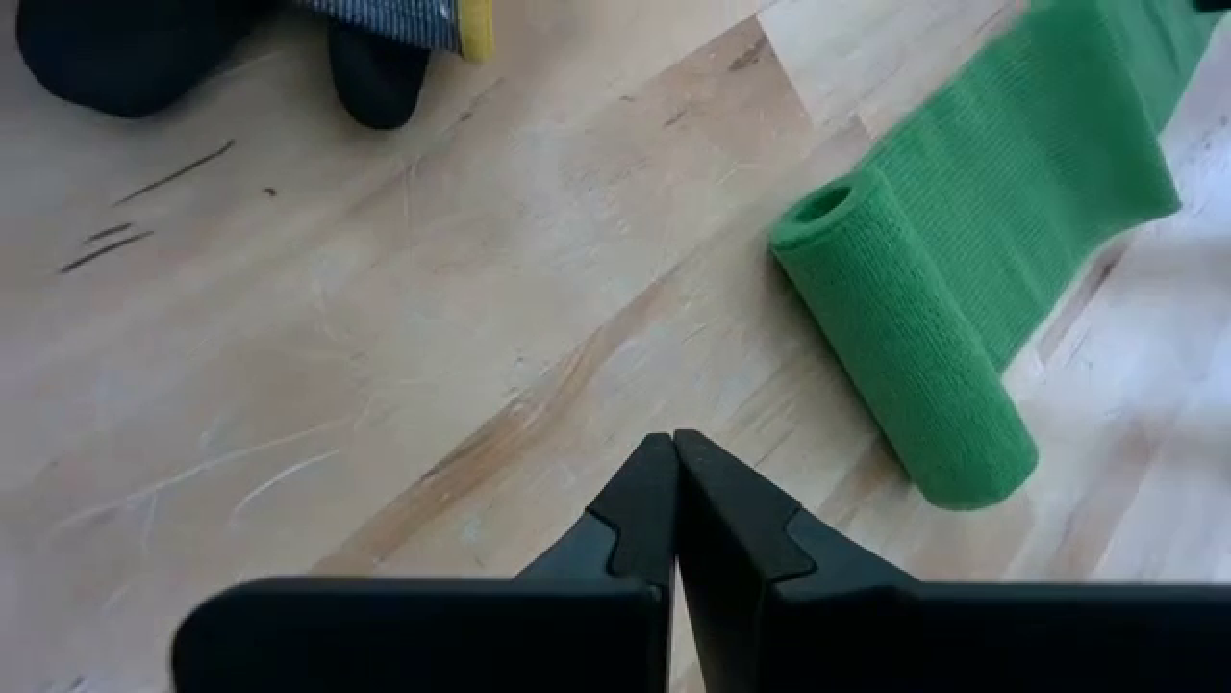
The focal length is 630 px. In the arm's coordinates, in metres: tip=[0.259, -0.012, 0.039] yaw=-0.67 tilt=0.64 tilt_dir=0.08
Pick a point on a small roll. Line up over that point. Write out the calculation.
Small roll: at (904, 357)
Spot straight below the gripper: (568, 443)
Gap right in the image ≈ 0.094 m
Gap up in the image ≈ 0.022 m
Image right, in the arm's axes = (cos(yaw), sin(yaw)) = (cos(-0.67), sin(-0.67)) = (0.784, -0.621)
Image up, in the arm's axes = (-sin(yaw), cos(yaw)) = (0.621, 0.784)
Move = gap right × image right + gap up × image up = 0.094 × (0.784, -0.621) + 0.022 × (0.621, 0.784) = (0.087, -0.041) m
Goal = tip + move = (0.259, -0.012) + (0.087, -0.041) = (0.346, -0.053) m
Length of the move = √(0.087² + (-0.041)²) = 0.096 m
Already lined up (within 0.02 m)? 0.096 ≥ 0.02, so no
